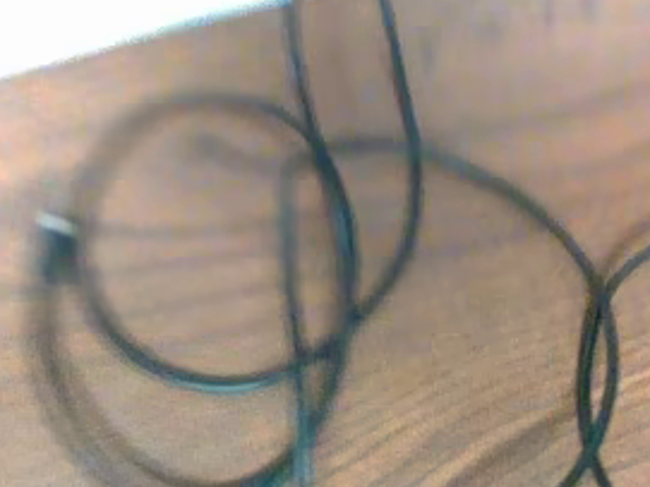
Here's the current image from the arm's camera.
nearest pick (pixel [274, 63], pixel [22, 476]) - Pixel [22, 476]
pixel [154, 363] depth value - 12.5 inches
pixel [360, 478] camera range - 12.0 inches
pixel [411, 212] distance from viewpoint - 13.7 inches
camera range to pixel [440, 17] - 15.2 inches
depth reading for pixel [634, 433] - 12.4 inches
